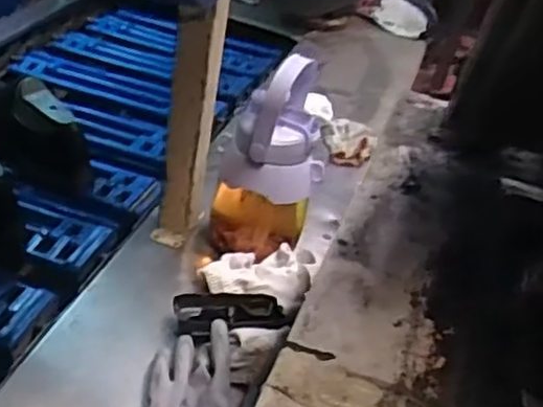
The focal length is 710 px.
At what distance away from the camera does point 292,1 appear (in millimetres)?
1745

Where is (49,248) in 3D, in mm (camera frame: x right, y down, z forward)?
(-265, 53, 819)

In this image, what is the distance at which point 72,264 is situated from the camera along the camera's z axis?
31.81 inches

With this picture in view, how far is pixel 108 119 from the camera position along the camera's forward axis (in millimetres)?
1101

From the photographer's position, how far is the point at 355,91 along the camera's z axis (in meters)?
1.349

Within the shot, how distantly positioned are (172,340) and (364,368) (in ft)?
0.802

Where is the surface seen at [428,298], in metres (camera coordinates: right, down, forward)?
(0.123, 0.078, 0.585)

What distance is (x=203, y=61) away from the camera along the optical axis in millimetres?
734

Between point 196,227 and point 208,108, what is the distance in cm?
15.7

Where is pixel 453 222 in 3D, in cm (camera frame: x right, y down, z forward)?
(16.4, 2.0, 68.6)

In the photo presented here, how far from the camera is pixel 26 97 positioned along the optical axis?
924mm

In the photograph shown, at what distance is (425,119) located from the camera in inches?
34.67

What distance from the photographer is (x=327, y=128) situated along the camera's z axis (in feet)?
3.788

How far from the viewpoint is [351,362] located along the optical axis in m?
0.504
